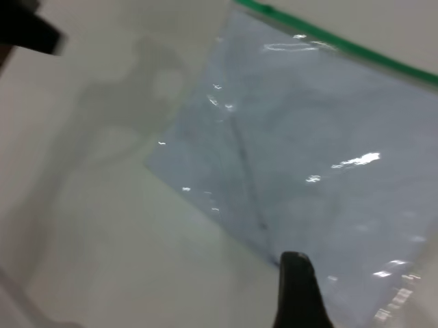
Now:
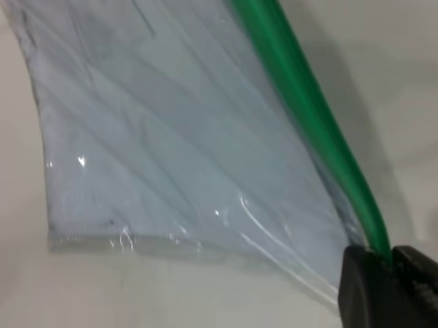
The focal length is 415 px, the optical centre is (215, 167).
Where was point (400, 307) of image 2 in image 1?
on the gripper
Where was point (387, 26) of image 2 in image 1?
out of view
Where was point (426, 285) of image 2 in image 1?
on the gripper
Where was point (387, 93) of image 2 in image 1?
out of view
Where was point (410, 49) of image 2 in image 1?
out of view
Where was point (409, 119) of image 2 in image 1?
out of view
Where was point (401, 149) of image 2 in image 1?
out of view
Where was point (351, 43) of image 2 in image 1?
out of view
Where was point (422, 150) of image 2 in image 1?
out of view
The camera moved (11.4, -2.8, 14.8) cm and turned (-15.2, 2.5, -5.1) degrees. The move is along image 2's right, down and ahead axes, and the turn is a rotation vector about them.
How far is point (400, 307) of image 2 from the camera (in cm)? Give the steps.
Same point in image 1: it moves with the camera, so can't triangulate
Estimated depth ≈ 9.4 cm
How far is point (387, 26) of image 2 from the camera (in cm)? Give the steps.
Same point in image 1: out of view, so can't triangulate
Estimated depth ≈ 15.7 cm
